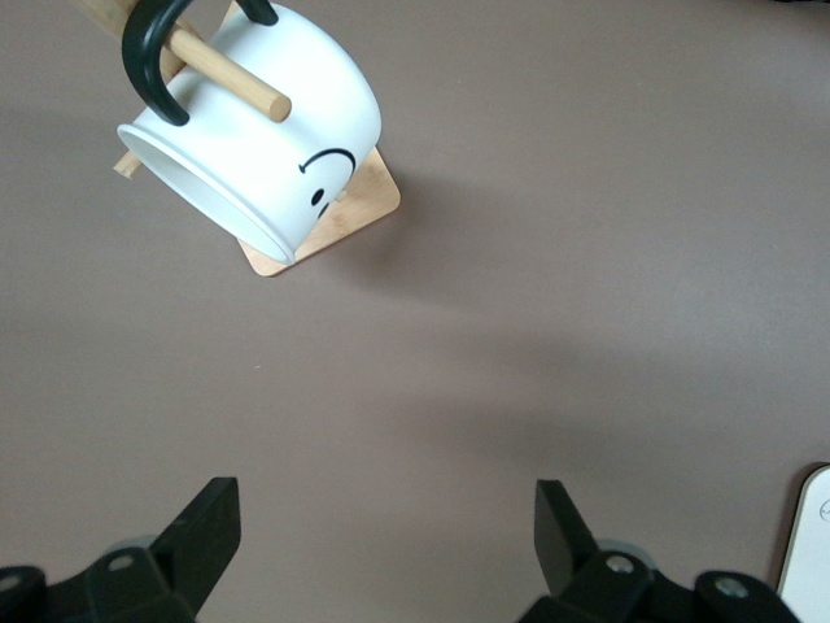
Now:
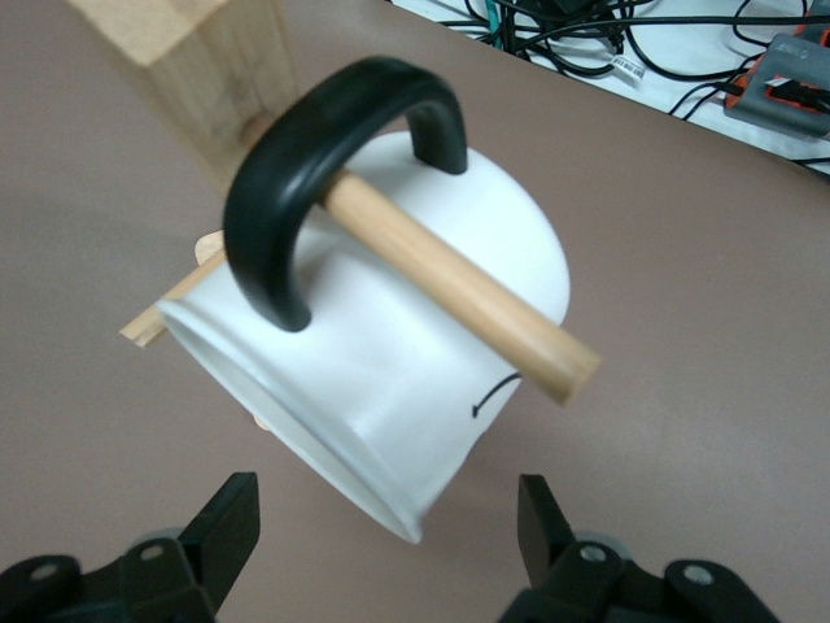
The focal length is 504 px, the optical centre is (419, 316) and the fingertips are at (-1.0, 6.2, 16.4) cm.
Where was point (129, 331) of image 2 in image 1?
[118, 167]
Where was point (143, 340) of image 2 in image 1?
[128, 172]
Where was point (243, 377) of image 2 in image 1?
[170, 167]
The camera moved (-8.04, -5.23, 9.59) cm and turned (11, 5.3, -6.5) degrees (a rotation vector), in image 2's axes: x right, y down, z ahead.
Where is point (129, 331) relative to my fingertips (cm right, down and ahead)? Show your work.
Same point in image 1: (118, 167)
Lens distortion: small
With the camera's turn undone = (118, 167) rotated by (-11, -5.3, 6.5) degrees = (81, 226)
Disparity in y = 226 − 331 = -105 px
Pixels from centre = 226 − 316 = -90 px
Depth = (focal length × move down − pixels from centre × move ahead) ÷ disparity = (504 × (-5.23) − (-90) × 9.59) ÷ (-105) = (-2635.92 − (-863.1)) ÷ (-105) = -1772.82 ÷ (-105) = 16.9 cm
Right of the camera = (x − centre x) × depth ÷ focal length = (129 − 419) × 16.9 ÷ 504 = -9.7 cm
Down from the camera = (y − centre y) × depth ÷ focal length = (331 − 316) × 16.9 ÷ 504 = 0.5 cm
Offset = (right, down, depth) − fingertips = (-9.7, 0.5, 16.9) − (-1.0, 6.2, 16.4) = (-8.7, -5.7, 0.5) cm
Is that point where the fingertips would close? no
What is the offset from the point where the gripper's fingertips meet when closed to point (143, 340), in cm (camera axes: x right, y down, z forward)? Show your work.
Same point in image 1: (128, 172)
Lens distortion: small
With the camera's turn undone = (128, 172) rotated by (-11, -5.3, 6.5) degrees = (90, 232)
Disparity in y = 232 − 340 = -108 px
Pixels from centre = 232 − 316 = -84 px
Depth = (focal length × move down − pixels from centre × move ahead) ÷ disparity = (504 × (-5.23) − (-84) × 9.59) ÷ (-108) = (-2635.92 − (-805.56)) ÷ (-108) = -1830.36 ÷ (-108) = 16.9 cm
Right of the camera = (x − centre x) × depth ÷ focal length = (143 − 419) × 16.9 ÷ 504 = -9.3 cm
Down from the camera = (y − centre y) × depth ÷ focal length = (340 − 316) × 16.9 ÷ 504 = 0.8 cm
Offset = (right, down, depth) − fingertips = (-9.3, 0.8, 16.9) − (-1.0, 6.2, 16.4) = (-8.3, -5.4, 0.5) cm
Is that point where the fingertips would close? no
